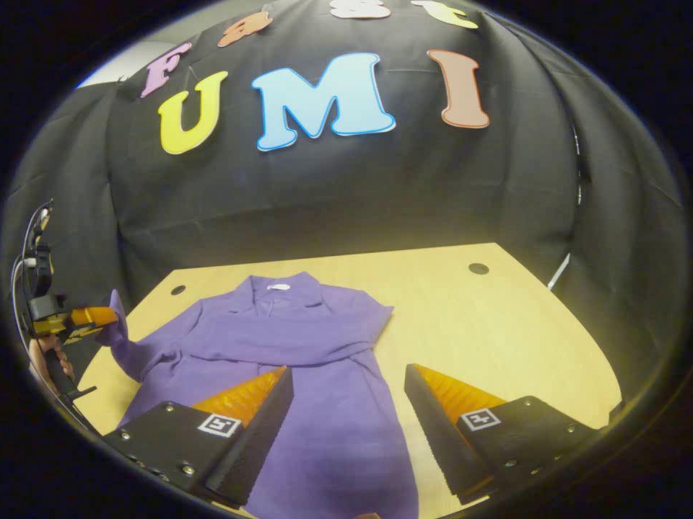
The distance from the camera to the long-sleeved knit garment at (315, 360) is 31.1 cm.
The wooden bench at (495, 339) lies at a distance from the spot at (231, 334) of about 47.3 cm.
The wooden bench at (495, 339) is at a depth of 31.3 cm.
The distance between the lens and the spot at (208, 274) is 64.8 cm.
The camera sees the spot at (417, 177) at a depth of 53.7 cm.
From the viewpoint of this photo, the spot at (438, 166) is 51.6 cm away.
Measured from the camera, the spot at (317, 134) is 49.1 cm away.
